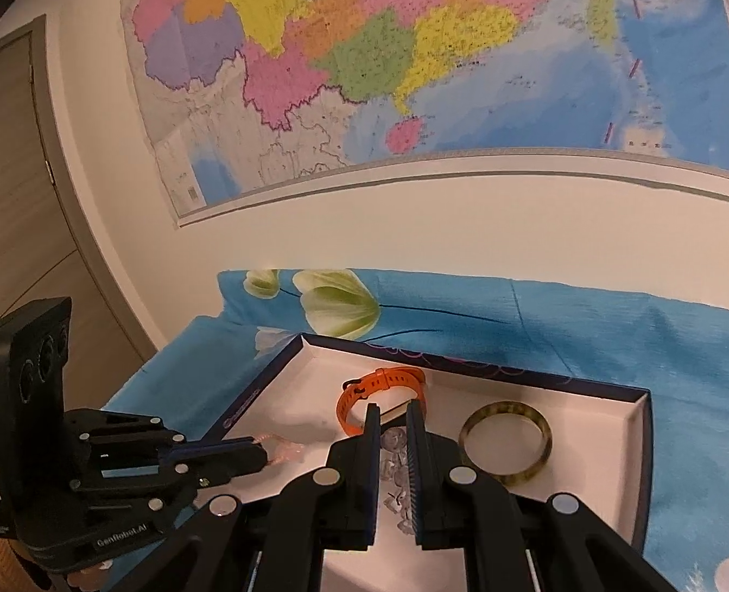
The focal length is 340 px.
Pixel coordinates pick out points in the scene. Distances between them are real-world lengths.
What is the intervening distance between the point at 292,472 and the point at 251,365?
0.514ft

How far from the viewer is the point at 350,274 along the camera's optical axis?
363 mm

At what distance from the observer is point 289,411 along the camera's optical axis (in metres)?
0.270

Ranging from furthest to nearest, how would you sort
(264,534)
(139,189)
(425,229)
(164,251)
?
(164,251)
(139,189)
(425,229)
(264,534)

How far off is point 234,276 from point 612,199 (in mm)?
502

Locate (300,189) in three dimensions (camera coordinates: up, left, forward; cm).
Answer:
(11.9, 7.2, 35.2)

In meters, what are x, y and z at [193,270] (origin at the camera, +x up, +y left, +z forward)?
(0.061, 0.362, 0.638)

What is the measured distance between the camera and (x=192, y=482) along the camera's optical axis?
0.127m

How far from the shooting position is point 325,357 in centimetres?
30.9

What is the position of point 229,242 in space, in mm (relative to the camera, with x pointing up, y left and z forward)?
(88, 212, 492)

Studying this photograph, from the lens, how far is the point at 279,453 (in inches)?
6.82

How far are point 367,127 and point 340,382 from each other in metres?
0.225

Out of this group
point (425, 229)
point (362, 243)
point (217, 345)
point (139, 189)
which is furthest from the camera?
point (139, 189)

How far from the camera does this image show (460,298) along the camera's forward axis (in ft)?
0.941

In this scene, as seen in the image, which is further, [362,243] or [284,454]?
[362,243]

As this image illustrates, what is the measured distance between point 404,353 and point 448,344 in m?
0.071

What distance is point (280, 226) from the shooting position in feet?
1.327

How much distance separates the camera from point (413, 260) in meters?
0.321

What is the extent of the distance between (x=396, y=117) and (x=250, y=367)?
286 mm

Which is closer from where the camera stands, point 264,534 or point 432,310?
point 264,534

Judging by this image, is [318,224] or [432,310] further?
[318,224]

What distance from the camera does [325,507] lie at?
0.068 m

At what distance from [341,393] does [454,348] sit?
0.112 m
